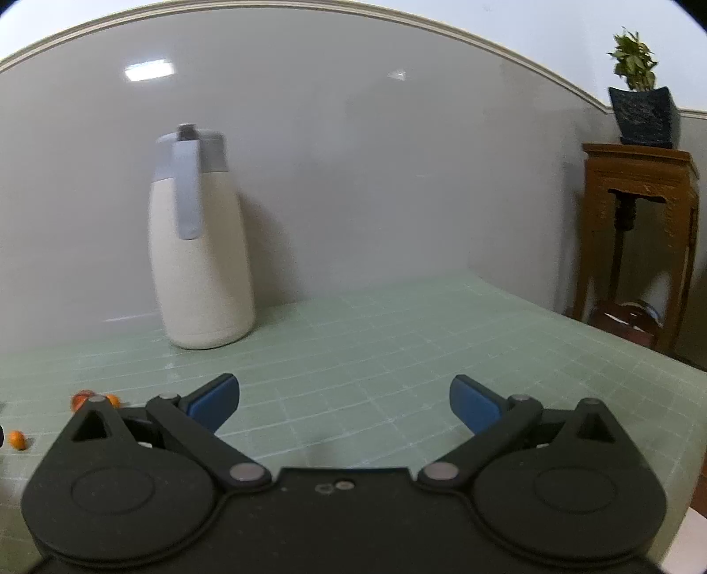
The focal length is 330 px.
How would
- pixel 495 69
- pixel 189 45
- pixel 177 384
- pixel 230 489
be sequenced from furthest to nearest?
1. pixel 495 69
2. pixel 189 45
3. pixel 177 384
4. pixel 230 489

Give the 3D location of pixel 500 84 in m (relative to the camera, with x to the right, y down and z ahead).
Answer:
(0.356, -0.489, 0.569)

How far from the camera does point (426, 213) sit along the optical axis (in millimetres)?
587

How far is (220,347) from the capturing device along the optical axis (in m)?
0.39

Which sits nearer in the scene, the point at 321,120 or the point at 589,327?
the point at 589,327

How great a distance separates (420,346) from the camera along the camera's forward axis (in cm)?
36.9

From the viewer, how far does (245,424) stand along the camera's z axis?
0.827ft

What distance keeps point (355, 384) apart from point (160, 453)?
0.848 feet

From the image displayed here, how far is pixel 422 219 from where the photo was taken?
23.12 inches

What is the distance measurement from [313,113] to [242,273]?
0.941 feet

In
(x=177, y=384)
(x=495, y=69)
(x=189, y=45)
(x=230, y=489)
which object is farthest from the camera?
(x=495, y=69)

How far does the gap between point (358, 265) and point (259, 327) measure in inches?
8.28

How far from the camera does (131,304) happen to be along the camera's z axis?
44.5cm

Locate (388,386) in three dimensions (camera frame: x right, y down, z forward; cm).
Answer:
(4.1, 8.1, 29.8)

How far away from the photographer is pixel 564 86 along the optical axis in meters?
0.64

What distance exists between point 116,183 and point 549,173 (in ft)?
3.09

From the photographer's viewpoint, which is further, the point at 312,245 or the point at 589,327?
the point at 312,245

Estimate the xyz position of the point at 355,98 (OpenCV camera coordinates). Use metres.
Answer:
(0.019, -0.340, 0.482)

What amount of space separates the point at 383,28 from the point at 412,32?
2.60 inches

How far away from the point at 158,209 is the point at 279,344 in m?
0.22

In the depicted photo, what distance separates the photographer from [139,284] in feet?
1.45

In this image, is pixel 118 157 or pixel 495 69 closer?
pixel 118 157

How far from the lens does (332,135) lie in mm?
488
